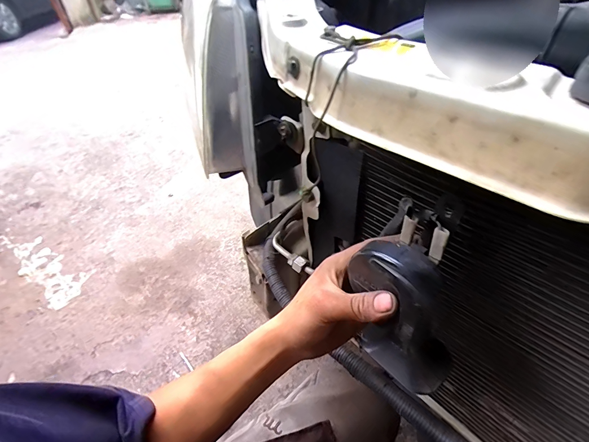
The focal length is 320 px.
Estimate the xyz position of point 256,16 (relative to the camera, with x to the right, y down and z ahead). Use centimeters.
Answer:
(-4.3, -23.4, 36.1)

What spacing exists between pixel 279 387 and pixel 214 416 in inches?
22.73

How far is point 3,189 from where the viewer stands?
1.612m

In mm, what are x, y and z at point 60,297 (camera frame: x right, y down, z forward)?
(-800, 263, 1080)

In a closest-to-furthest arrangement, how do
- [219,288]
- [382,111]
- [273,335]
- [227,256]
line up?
1. [382,111]
2. [273,335]
3. [219,288]
4. [227,256]

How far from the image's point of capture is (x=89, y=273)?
1.180 meters

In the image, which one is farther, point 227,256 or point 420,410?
point 227,256

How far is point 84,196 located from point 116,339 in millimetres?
959

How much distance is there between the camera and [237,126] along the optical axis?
14.78 inches

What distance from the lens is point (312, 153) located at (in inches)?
14.19

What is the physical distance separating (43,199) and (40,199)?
18 mm

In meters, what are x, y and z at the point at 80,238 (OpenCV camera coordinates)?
(-0.901, 0.073, 1.333)

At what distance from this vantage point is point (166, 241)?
131.6cm

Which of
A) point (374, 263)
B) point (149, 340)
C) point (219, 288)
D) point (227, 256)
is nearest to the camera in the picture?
point (374, 263)

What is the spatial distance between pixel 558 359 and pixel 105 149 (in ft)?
7.901

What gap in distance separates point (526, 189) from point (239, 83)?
302 mm

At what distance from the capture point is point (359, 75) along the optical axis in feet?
0.712

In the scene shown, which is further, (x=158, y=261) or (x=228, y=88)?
(x=158, y=261)

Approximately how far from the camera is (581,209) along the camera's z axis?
0.530 feet

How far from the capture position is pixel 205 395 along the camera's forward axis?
0.314 m

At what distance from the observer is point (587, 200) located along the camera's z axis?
0.522ft

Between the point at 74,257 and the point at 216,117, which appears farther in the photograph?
the point at 74,257

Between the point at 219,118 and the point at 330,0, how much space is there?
0.808ft
